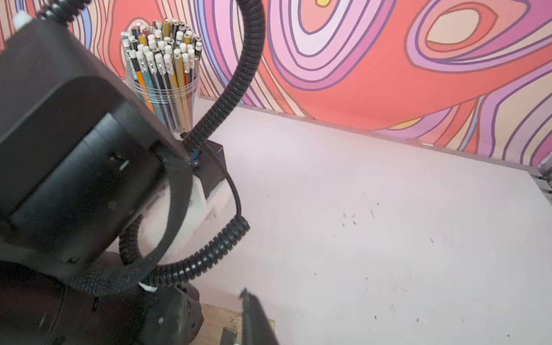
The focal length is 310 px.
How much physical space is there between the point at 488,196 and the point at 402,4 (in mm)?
294

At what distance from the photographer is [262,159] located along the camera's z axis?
48.0 centimetres

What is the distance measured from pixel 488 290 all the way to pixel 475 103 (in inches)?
11.43

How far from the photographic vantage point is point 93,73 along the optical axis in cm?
8.0

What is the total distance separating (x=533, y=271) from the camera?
0.46 metres

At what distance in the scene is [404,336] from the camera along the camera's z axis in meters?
0.36

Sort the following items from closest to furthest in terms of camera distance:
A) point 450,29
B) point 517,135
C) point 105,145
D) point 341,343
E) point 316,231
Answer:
point 105,145 < point 341,343 < point 316,231 < point 450,29 < point 517,135

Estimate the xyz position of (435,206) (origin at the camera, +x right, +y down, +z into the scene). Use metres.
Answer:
(0.217, 0.040, 0.500)

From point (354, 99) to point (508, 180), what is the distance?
0.849 ft

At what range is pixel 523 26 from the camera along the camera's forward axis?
49.8cm

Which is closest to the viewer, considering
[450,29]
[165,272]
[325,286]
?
[165,272]

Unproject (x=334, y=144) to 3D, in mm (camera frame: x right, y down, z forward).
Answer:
(90, -47, 541)

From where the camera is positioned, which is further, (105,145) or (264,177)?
(264,177)

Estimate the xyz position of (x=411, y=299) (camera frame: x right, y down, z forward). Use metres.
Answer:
(0.141, 0.126, 0.391)

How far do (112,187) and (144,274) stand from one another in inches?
2.06

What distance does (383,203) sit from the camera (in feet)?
1.57

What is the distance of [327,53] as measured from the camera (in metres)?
0.53

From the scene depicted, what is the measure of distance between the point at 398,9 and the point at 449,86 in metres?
0.16

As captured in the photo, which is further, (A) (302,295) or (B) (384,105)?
(B) (384,105)

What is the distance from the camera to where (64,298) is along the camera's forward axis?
0.413 ft

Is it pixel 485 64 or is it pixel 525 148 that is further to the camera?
pixel 525 148

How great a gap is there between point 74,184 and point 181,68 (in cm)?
22.6

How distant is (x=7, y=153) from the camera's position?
72mm
